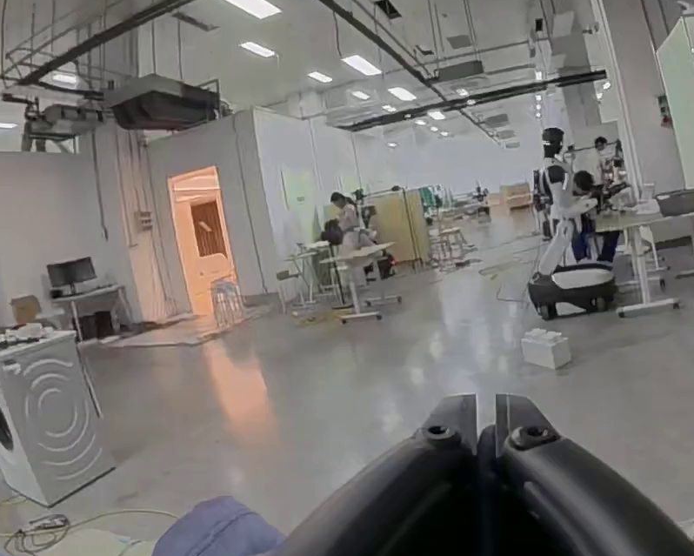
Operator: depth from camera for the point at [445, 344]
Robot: Looks like 4017 mm.
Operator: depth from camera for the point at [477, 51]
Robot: Looks like 7185 mm.
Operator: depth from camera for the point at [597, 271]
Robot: Looks like 3589 mm.
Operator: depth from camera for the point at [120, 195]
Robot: Looks like 7409 mm.
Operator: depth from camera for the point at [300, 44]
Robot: Looks like 7725 mm.
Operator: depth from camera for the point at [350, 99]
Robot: Looks like 7687 mm.
